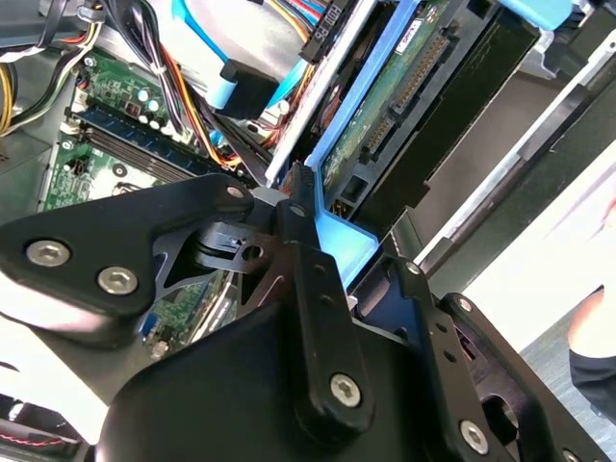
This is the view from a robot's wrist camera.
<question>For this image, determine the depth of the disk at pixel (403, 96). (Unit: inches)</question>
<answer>Seen from the camera, the disk at pixel (403, 96) lies at a depth of 5.0 in.</answer>
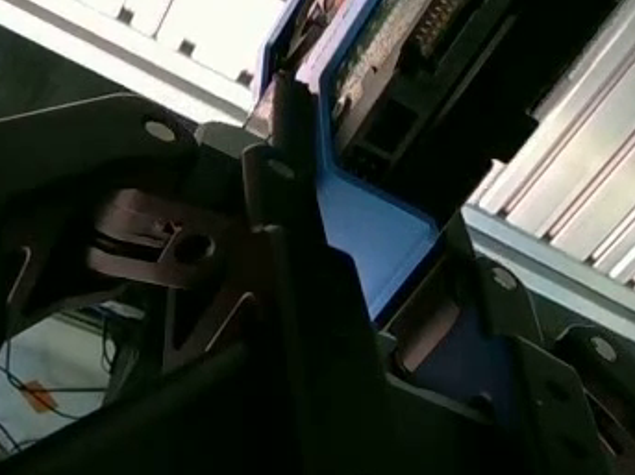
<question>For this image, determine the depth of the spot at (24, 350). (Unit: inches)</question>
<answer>Seen from the camera, the spot at (24, 350) lies at a depth of 55.8 in.</answer>
